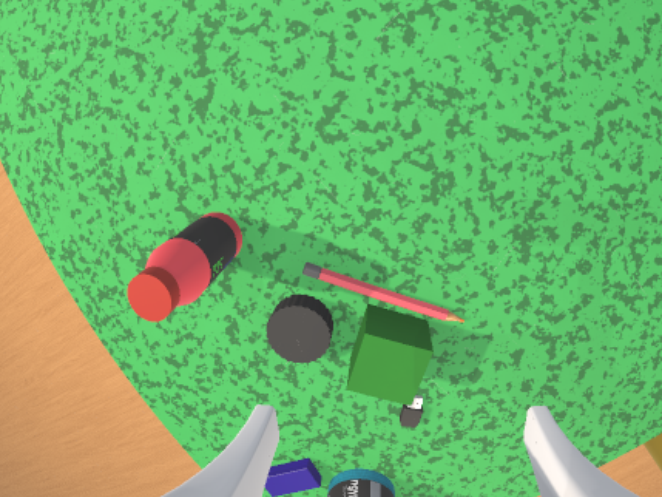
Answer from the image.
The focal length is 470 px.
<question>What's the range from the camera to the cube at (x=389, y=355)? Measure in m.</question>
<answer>0.338 meters.</answer>
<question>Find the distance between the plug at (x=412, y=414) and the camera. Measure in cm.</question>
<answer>40.2 centimeters.</answer>
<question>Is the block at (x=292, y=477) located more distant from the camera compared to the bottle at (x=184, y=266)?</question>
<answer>Yes.</answer>
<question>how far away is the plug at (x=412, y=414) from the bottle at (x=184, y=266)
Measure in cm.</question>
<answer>24.3 centimeters.</answer>
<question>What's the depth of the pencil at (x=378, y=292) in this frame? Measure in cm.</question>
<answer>36.9 centimeters.</answer>
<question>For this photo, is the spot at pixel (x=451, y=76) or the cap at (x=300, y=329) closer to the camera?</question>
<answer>The spot at pixel (x=451, y=76).</answer>
